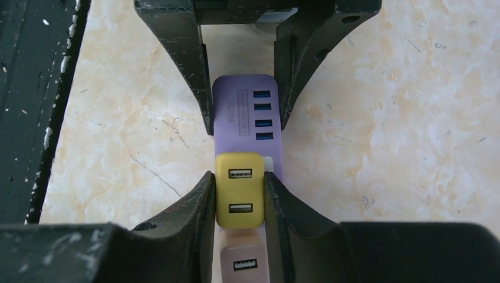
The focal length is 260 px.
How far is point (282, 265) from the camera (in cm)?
3.1
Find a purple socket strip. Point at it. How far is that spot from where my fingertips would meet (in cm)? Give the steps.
Where the fingertips would meet: pixel (243, 178), depth: about 14.9 cm
Purple socket strip: pixel (247, 122), depth: about 18.4 cm
Forward = object depth - fingertip depth = 18.4 - 14.9 = 3.5 cm
Right of the fingertips: about 0.2 cm
Down from the fingertips: about -3.6 cm
Total distance = sqrt(forward^2 + right^2 + down^2) = sqrt(3.5^2 + 0.2^2 + (-3.6)^2) = 5.0 cm
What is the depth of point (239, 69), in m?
0.220
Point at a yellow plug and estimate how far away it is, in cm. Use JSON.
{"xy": [238, 165], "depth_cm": 13.2}
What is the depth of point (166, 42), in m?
0.116
